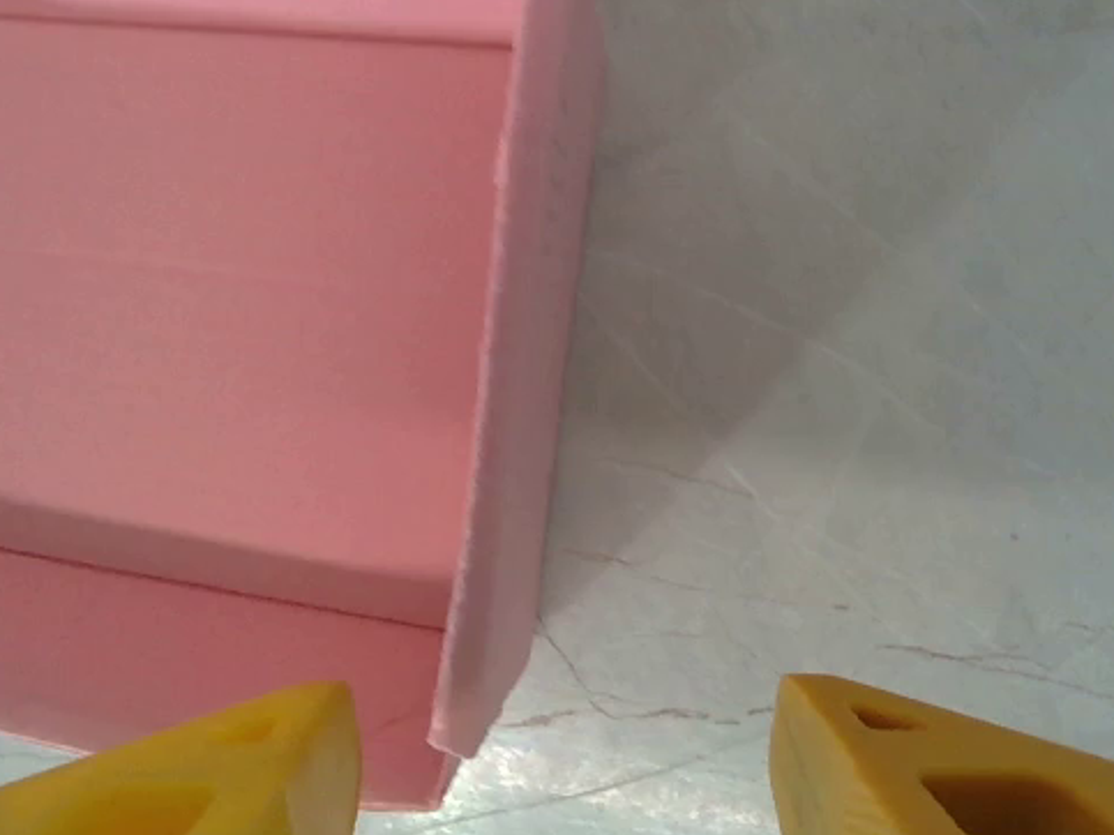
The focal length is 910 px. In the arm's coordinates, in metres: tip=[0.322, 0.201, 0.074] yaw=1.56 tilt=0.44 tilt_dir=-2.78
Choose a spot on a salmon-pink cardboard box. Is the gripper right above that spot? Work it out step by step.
Salmon-pink cardboard box: pixel (206, 121)
Spot straight below the gripper: (622, 579)
Error right in the picture ≈ -0.073 m
Error up in the picture ≈ 0.079 m
Picture right, in the arm's axes = (cos(yaw), sin(yaw)) = (cos(1.56), sin(1.56)) = (0.011, 1.000)
Picture up, in the arm's axes = (-sin(yaw), cos(yaw)) = (-1.000, 0.011)
Move = error right * picture right + error up * picture up = -0.073 * (0.011, 1.000) + 0.079 * (-1.000, 0.011) = (-0.080, -0.072) m
Target = tip + move = (0.322, 0.201) + (-0.080, -0.072) = (0.242, 0.129) m
Length of the move = sqrt((-0.080)^2 + (-0.072)^2) = 0.108 m
Lined up (within 0.02 m)? 0.108 >= 0.02, so no
